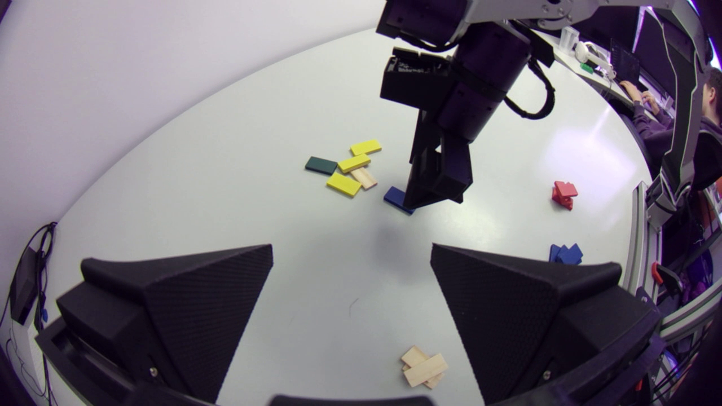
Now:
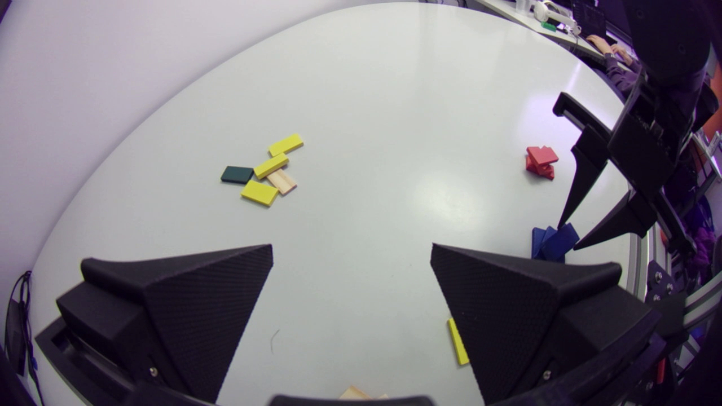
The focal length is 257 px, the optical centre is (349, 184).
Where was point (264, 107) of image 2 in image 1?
[341, 108]
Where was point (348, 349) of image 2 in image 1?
[413, 317]
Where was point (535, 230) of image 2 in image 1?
[552, 246]
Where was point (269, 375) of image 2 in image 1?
[345, 337]
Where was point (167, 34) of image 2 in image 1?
[242, 18]
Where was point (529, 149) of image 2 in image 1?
[556, 182]
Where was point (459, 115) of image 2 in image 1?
[506, 145]
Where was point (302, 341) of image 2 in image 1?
[377, 309]
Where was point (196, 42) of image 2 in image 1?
[268, 32]
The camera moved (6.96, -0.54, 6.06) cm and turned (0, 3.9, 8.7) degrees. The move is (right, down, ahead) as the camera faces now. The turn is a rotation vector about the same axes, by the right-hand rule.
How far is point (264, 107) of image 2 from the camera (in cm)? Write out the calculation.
In image 1: (341, 108)
Lens distortion: too large to triangulate
Estimated depth ≈ 37.6 cm
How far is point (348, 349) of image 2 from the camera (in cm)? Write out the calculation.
In image 1: (413, 317)
Lens distortion: too large to triangulate
Estimated depth ≈ 17.3 cm
